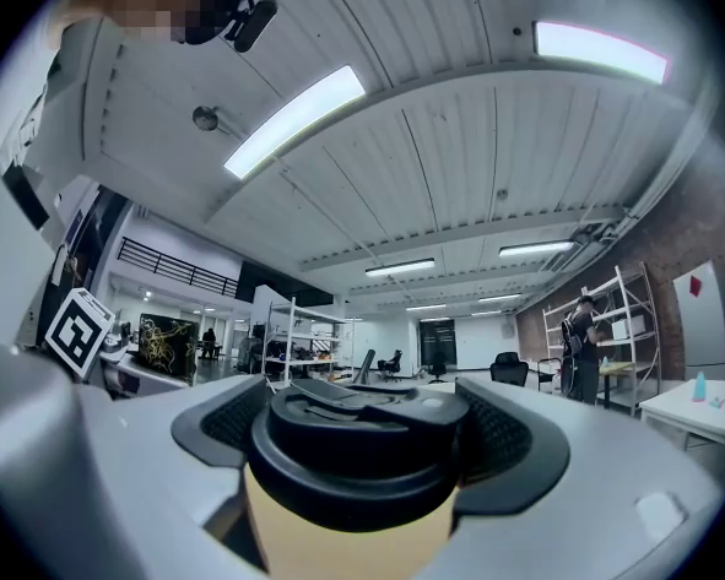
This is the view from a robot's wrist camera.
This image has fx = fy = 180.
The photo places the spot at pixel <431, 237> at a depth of 8 ft.
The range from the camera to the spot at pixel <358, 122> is 3 ft.
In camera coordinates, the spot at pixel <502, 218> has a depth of 7 ft.
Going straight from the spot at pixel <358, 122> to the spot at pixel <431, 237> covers 6 ft.
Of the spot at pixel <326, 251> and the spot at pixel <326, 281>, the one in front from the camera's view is the spot at pixel <326, 251>.
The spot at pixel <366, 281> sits 14 ft from the camera.
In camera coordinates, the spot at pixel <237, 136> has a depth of 4 ft.
